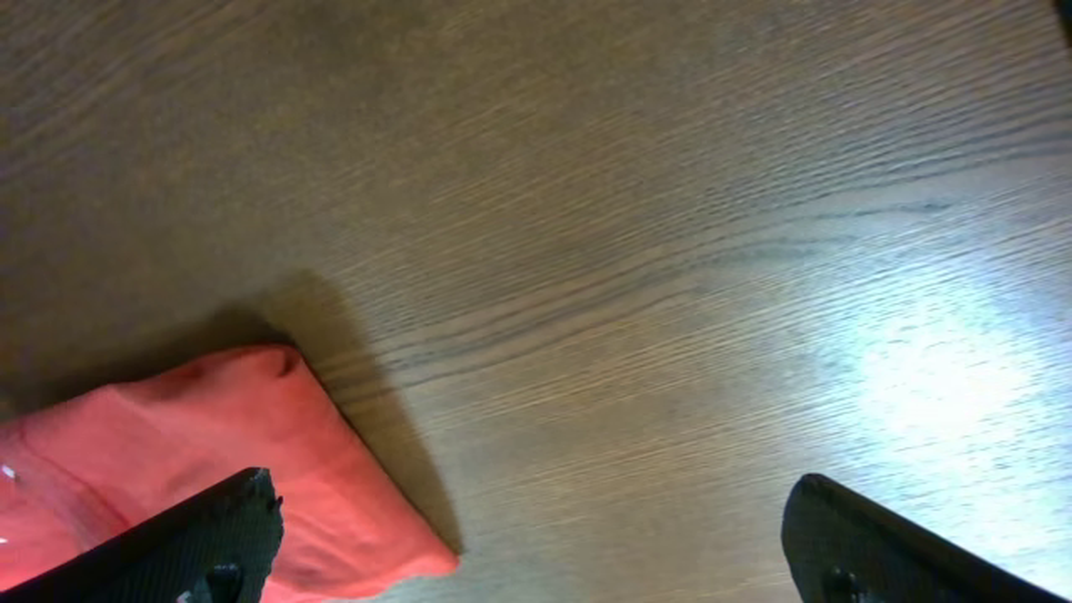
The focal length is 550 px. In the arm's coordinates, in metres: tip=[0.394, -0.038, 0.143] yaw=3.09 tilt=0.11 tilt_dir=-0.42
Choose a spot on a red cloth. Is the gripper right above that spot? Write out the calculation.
Red cloth: pixel (118, 453)
Spot straight below the gripper: (571, 247)
Error right in the picture ≈ -0.235 m
Error up in the picture ≈ -0.117 m
Picture right, in the arm's axes = (cos(yaw), sin(yaw)) = (cos(3.09), sin(3.09)) = (-0.999, 0.052)
Picture up, in the arm's axes = (-sin(yaw), cos(yaw)) = (-0.052, -0.999)
Move = error right · picture right + error up · picture up = -0.235 · (-0.999, 0.052) + (-0.117) · (-0.052, -0.999) = (0.241, 0.105) m
Goal = tip + move = (0.394, -0.038) + (0.241, 0.105) = (0.635, 0.067) m
Distance to move = √(0.241² + 0.105²) = 0.263 m
Lined up (within 0.02 m)? 0.263 ≥ 0.02, so no
